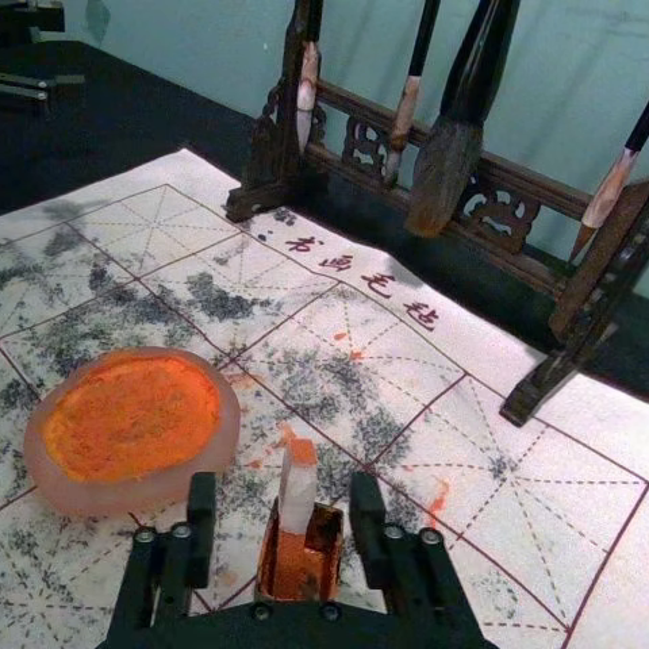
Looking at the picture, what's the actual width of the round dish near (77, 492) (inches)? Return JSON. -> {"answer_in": 4.1}
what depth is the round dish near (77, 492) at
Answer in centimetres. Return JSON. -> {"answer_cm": 23.4}
